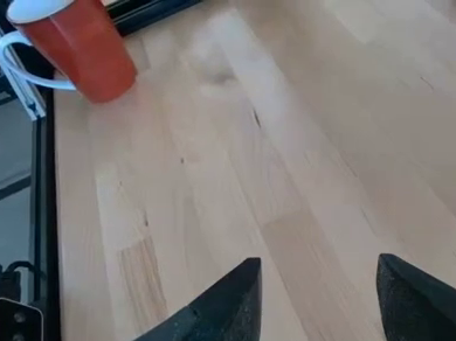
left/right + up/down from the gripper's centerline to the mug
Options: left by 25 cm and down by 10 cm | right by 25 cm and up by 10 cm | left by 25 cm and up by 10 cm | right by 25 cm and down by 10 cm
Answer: left by 25 cm and up by 10 cm
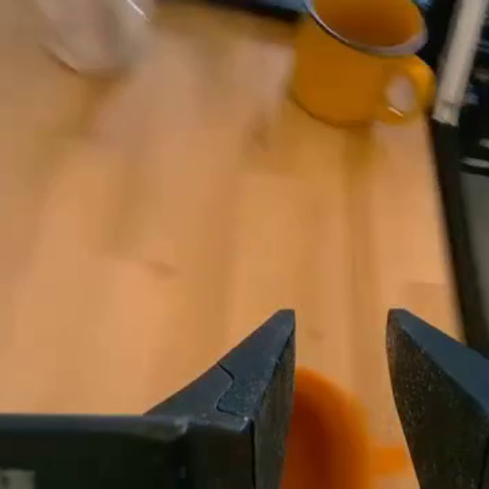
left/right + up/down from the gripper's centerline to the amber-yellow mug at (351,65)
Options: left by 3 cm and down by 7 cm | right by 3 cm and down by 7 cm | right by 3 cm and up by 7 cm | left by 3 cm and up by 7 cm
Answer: right by 3 cm and up by 7 cm
